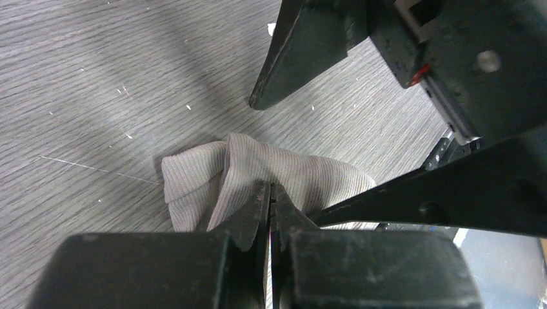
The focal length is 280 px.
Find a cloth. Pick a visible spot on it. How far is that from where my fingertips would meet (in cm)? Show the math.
Where the fingertips would meet: pixel (268, 189), depth ≈ 14.9 cm
Cloth: pixel (211, 174), depth ≈ 14.2 cm
Forward = object depth − fingertip depth = 14.2 − 14.9 = -0.7 cm
Right of the fingertips ≈ -2.9 cm
Down from the fingertips ≈ -0.9 cm
Total distance = √(forward² + right² + down²) = √((-0.7)² + (-2.9)² + (-0.9)²) = 3.1 cm
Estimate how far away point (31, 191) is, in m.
0.12
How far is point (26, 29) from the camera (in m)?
0.12
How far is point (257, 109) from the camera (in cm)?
17.2
